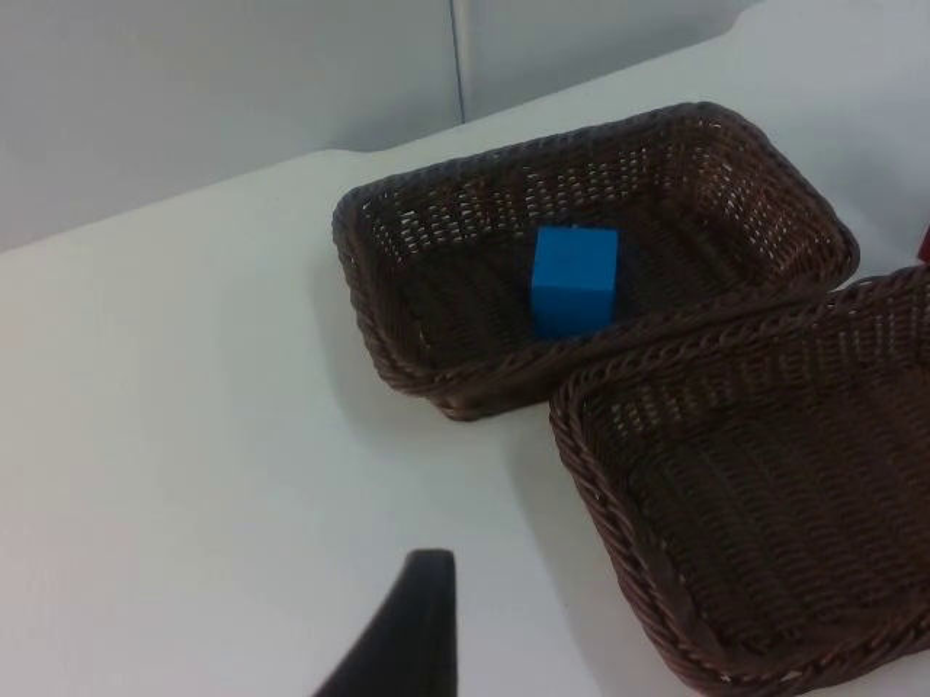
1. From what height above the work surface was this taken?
It's 43.6 centimeters up.
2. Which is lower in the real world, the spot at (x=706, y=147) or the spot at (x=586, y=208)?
It's the spot at (x=586, y=208).
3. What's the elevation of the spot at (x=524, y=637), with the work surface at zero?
Its height is 0.0 centimeters.
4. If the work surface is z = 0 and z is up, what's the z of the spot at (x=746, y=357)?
It's 4.8 centimeters up.
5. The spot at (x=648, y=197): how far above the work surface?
Its height is 1.9 centimeters.
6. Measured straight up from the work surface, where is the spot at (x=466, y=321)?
Its height is 1.6 centimeters.
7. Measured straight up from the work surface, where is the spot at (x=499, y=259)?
It's 1.5 centimeters up.
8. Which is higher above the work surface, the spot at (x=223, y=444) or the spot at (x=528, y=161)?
It's the spot at (x=528, y=161).
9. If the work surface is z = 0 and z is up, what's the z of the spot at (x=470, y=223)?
Its height is 3.3 centimeters.
